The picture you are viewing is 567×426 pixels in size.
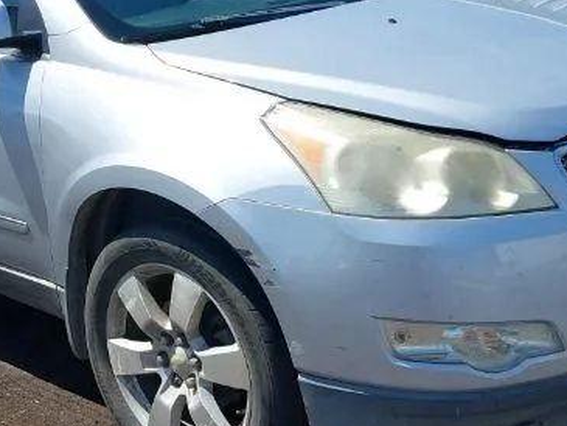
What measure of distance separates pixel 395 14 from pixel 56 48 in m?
1.05

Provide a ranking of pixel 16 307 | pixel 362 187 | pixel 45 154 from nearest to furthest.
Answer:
pixel 362 187 → pixel 45 154 → pixel 16 307

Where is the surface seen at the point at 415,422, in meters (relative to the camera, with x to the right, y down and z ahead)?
(0.32, 0.51, 2.90)

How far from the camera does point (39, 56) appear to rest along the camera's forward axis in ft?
11.7

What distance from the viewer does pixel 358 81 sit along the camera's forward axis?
3020 mm

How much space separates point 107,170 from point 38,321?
71.4 inches

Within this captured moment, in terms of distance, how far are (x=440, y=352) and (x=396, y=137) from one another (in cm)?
53

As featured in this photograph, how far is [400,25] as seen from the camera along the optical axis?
138 inches

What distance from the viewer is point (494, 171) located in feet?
9.35

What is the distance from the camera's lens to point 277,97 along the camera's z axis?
303 cm

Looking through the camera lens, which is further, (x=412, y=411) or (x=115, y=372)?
(x=115, y=372)

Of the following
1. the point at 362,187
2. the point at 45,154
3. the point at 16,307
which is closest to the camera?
the point at 362,187

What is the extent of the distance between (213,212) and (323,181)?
1.03 ft

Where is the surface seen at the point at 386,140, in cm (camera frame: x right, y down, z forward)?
(25, -18, 290)

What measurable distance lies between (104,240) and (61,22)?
2.24ft

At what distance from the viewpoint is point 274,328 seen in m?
3.04

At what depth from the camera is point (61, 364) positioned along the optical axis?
14.6 ft

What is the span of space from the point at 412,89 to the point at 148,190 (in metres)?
0.76

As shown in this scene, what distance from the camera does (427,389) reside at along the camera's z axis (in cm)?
285

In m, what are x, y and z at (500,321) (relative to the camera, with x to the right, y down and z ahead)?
(0.51, 0.25, 2.80)

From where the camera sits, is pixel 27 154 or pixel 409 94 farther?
pixel 27 154

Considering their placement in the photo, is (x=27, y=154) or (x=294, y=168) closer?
(x=294, y=168)

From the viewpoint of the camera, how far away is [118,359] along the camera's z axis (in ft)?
11.5
